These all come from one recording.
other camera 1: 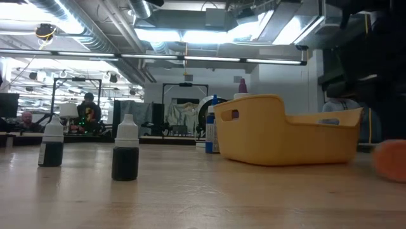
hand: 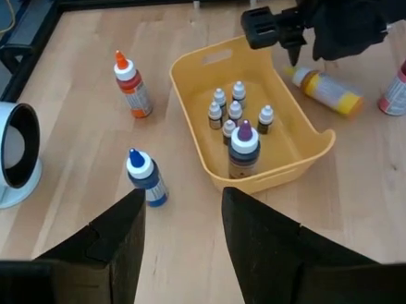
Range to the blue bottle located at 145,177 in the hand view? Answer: The range from the camera to the blue bottle located at 145,177 in the hand view is 12.8 inches.
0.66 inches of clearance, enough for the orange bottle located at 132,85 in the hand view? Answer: no
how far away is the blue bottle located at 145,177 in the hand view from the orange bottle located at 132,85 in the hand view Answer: The orange bottle located at 132,85 in the hand view and the blue bottle located at 145,177 in the hand view are 6.0 inches apart.
